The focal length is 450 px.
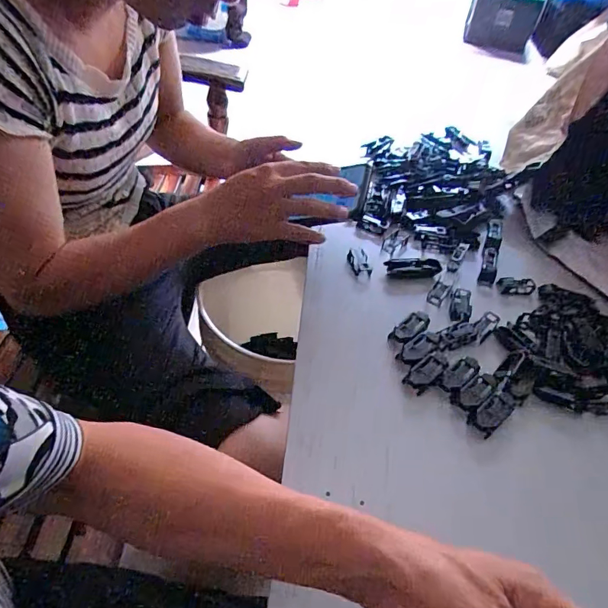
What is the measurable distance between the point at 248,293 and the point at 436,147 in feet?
1.544

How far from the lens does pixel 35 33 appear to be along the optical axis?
0.370 meters

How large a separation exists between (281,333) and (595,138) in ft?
2.367

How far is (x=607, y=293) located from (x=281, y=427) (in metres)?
0.427

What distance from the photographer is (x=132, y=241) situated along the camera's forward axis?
1.580 ft

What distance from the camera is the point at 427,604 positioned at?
0.238m

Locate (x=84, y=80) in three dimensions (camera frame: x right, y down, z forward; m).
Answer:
(-0.214, -0.218, 0.442)

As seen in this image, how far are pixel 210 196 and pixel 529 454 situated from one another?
1.268ft

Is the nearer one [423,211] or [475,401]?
[475,401]

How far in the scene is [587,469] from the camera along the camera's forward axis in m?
0.399

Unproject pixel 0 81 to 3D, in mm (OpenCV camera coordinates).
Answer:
(-228, -167, 341)

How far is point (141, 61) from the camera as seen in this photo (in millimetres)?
537

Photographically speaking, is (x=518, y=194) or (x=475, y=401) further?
(x=518, y=194)

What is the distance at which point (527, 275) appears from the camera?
1.801 feet

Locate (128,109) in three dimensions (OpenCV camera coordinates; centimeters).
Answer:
(-20.5, -22.7, 52.7)

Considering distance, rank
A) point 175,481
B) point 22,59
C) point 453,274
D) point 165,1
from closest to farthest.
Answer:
point 175,481 → point 22,59 → point 165,1 → point 453,274

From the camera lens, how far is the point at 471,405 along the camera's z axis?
413 mm

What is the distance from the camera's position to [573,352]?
46.8 cm

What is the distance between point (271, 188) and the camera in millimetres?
458

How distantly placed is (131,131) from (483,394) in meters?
0.482

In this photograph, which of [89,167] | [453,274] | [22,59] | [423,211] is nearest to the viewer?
[22,59]

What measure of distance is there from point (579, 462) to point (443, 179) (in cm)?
41.6

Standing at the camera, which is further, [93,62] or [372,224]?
[372,224]
